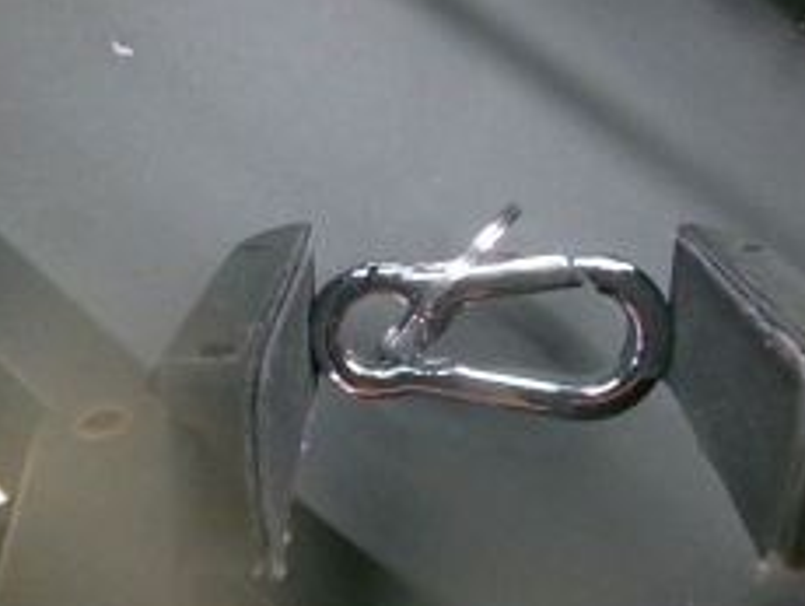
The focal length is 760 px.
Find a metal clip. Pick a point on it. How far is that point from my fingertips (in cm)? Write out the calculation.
Where the fingertips would meet: at (485, 282), depth ≈ 11.2 cm
Metal clip: at (439, 285), depth ≈ 9.5 cm
Ahead = object depth - fingertip depth = 9.5 - 11.2 = -1.7 cm
Right of the fingertips ≈ -0.7 cm
Down from the fingertips ≈ -0.1 cm
Total distance = √(ahead² + right² + down²) = √((-1.7)² + (-0.7)² + (-0.1)²) = 1.8 cm
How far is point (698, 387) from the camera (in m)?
0.092
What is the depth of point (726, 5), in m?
0.147
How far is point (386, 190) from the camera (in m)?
0.142
